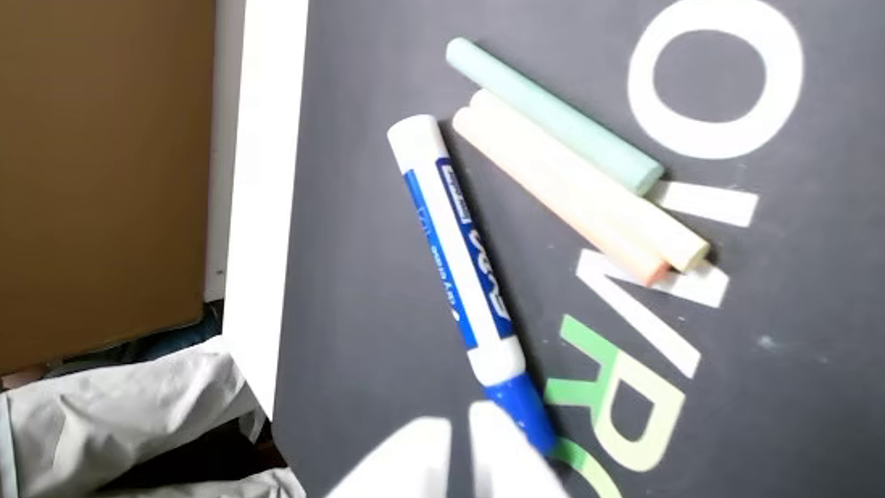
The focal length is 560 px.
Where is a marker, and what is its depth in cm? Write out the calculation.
Pixel: (461, 265)
Edges: (449, 299), (495, 281)
Size in the image = √((495 - 449)² + (299 - 281)²) = 49 px
Physical size ≈ 1.6 cm
Distance from the camera = focal length × physical size / size in the image = 560 × 1.6 / 49 = 18.3 cm
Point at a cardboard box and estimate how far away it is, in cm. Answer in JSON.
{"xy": [68, 81], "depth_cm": 39.6}
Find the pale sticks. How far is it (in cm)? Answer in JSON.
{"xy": [568, 168], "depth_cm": 15.6}
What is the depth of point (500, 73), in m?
0.17
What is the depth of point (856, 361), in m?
0.12
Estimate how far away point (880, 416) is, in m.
0.11
